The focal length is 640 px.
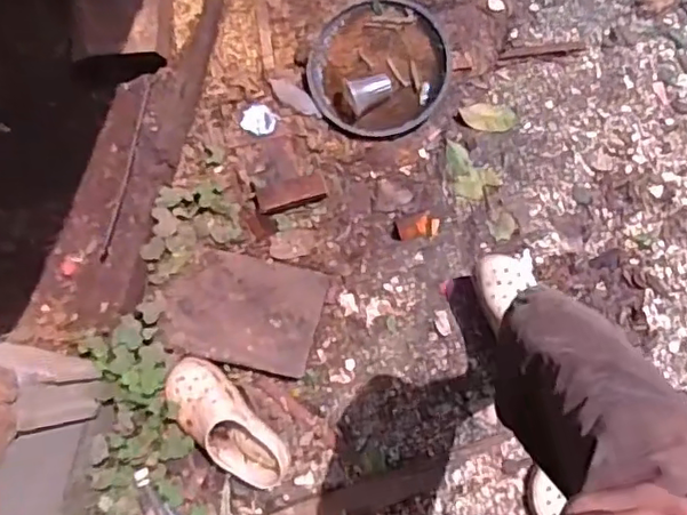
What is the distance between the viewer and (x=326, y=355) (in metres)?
1.296

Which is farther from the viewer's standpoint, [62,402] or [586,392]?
[62,402]

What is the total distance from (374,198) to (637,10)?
698 millimetres

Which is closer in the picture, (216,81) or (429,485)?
(429,485)

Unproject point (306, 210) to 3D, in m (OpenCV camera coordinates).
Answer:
(-0.071, -0.096, 1.343)

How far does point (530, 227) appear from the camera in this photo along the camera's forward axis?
128.4 centimetres

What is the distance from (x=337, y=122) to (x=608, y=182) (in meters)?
0.579

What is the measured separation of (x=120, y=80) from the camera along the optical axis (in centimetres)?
136.4

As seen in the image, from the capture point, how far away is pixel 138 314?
127.6 cm

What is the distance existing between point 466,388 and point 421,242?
12.23 inches

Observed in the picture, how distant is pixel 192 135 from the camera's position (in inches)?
53.67

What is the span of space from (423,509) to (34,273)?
90.0 centimetres

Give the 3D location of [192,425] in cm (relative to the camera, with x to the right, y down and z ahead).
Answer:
(-28.5, 32.4, 126.6)

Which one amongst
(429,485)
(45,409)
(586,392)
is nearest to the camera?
(586,392)

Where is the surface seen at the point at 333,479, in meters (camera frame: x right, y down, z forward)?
(-0.016, 0.437, 1.263)

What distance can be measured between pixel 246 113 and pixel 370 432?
71.0cm

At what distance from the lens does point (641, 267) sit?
4.029 ft

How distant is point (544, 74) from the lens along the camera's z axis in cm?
133.2

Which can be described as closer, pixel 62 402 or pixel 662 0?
pixel 62 402

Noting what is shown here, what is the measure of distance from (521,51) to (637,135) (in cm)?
30.3

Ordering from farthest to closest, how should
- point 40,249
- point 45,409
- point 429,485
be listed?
point 40,249
point 429,485
point 45,409

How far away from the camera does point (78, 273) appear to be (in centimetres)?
129.8

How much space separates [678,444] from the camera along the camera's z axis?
1.611 feet
